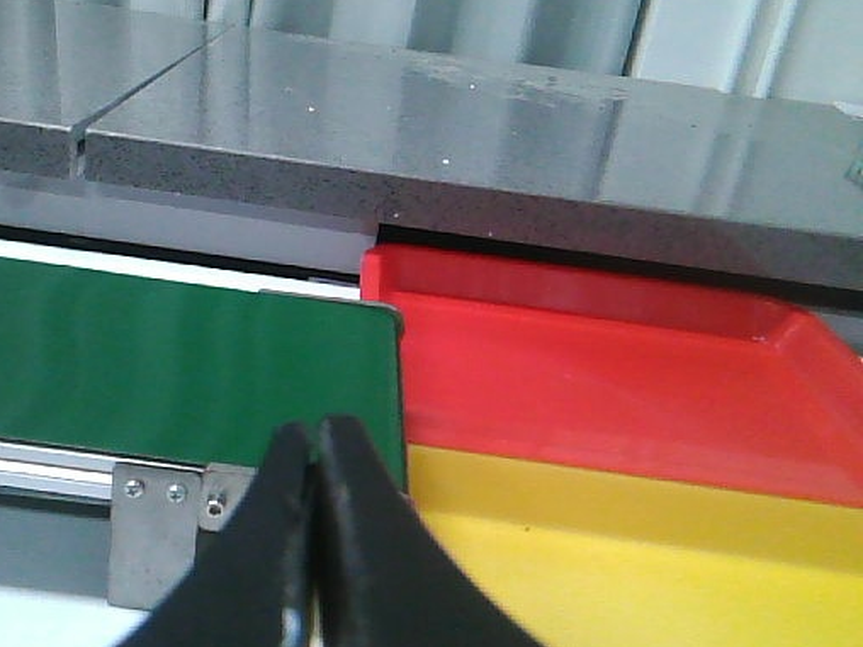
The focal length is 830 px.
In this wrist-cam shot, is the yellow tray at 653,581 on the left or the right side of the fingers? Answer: right
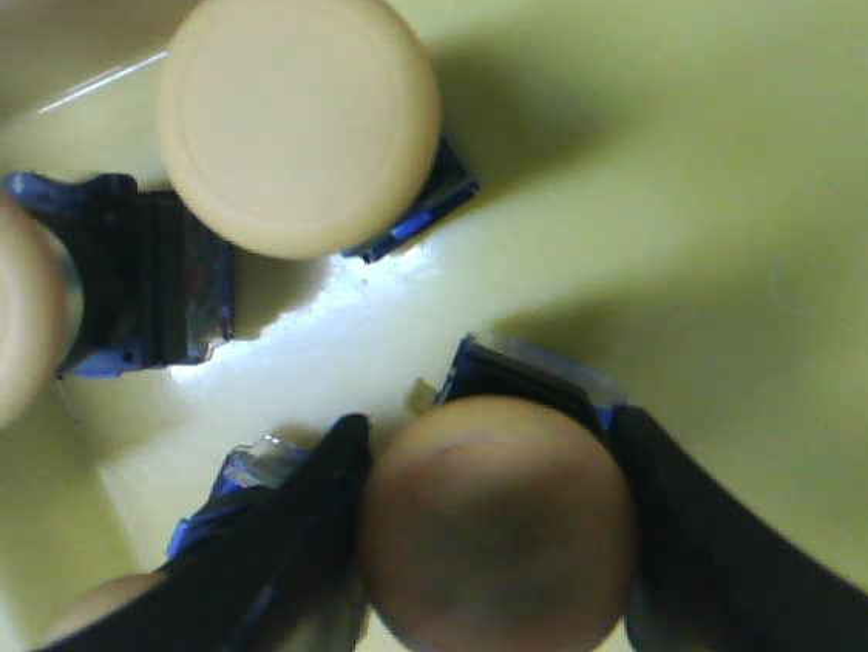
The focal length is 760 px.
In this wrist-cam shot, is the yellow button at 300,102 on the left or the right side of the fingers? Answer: left
